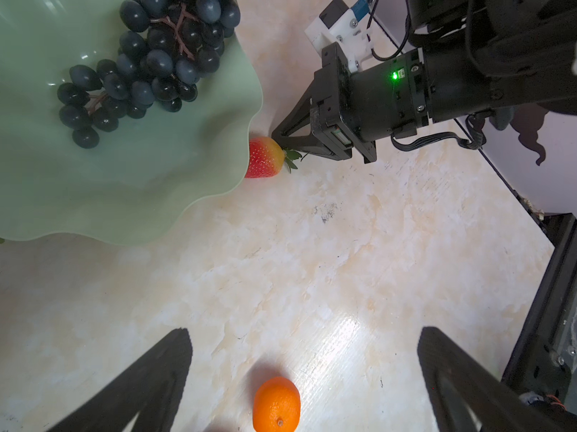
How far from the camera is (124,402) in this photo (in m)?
0.070

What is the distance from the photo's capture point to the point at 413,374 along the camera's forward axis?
0.269 metres

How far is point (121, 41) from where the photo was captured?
19.0 cm

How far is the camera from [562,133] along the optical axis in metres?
0.325

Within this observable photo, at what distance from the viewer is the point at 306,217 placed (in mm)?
270

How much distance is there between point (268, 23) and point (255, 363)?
365mm

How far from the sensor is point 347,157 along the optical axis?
23.3 centimetres

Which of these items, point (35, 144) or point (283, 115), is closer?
point (35, 144)

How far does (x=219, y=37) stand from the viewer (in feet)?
0.643

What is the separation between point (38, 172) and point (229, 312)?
18.1 centimetres

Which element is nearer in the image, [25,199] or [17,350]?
[25,199]

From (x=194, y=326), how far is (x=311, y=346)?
11.4 cm

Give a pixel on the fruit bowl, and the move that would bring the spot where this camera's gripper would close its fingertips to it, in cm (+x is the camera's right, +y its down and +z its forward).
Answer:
[239,112], offset (-4.8, -13.5, 12.3)

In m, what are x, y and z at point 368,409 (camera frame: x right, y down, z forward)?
(0.083, 0.185, 0.251)

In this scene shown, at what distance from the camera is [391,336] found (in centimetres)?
27.1

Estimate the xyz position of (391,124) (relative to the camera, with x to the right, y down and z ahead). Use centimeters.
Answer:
(8.3, -7.0, 18.7)

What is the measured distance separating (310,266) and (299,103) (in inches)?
6.27

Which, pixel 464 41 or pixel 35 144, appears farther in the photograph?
pixel 35 144
